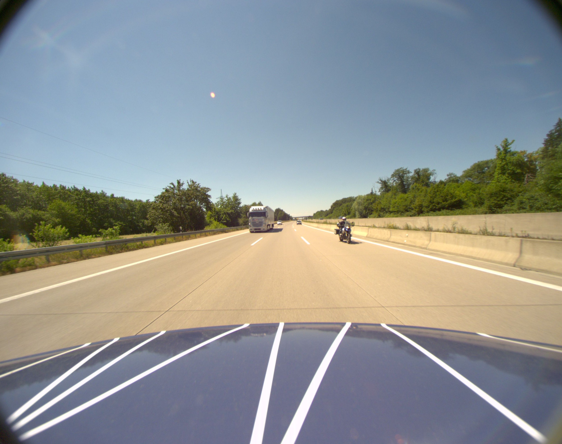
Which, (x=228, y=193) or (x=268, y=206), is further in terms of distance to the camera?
(x=228, y=193)

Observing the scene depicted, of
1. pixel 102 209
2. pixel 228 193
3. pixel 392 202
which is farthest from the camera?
pixel 102 209

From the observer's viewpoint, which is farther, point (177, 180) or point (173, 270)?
point (177, 180)

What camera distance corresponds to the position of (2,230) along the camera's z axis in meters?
46.0

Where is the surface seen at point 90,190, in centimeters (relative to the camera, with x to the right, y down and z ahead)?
(-7602, -1323, 7849)

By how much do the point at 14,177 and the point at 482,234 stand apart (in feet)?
335

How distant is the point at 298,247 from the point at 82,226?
90.5 m

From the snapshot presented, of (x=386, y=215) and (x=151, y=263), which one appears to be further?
(x=386, y=215)

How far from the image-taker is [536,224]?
715 cm

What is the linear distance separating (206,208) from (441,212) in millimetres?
44461

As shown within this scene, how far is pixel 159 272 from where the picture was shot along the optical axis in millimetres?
6860

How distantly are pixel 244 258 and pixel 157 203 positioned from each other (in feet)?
84.4

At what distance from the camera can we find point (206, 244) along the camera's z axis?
1553 cm

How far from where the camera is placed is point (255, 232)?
99.5ft

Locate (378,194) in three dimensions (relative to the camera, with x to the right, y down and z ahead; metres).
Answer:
(36.39, -11.26, 74.83)

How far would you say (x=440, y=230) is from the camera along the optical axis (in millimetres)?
11550

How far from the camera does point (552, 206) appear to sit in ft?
76.8

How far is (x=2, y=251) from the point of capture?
10099mm

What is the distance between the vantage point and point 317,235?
20637 millimetres

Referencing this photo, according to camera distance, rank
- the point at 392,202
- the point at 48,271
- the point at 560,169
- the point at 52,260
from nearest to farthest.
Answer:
the point at 48,271, the point at 52,260, the point at 560,169, the point at 392,202

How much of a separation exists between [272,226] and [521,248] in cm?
3314

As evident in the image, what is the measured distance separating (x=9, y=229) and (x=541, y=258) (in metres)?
86.1

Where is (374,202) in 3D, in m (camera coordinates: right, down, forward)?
(33.72, -7.81, 72.03)
